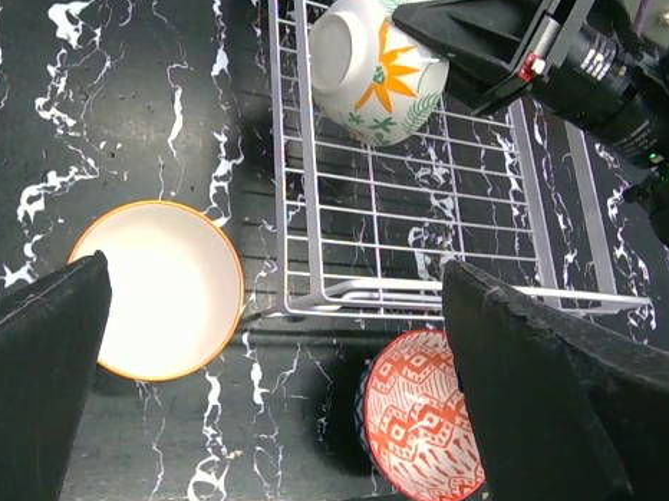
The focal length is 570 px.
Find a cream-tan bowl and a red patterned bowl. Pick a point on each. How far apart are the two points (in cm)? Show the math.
Cream-tan bowl: at (174, 264), depth ≈ 38.3 cm
Red patterned bowl: at (421, 439), depth ≈ 43.2 cm
Gap across the image ≈ 23.0 cm
Depth gap = 43.2 - 38.3 = 4.9 cm
Distance = sqrt(gap across the image^2 + depth gap^2) = sqrt(23.0^2 + 4.9^2) = 23.5 cm
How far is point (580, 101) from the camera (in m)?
0.36
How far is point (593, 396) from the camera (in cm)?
7.6
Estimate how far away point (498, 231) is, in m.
0.55
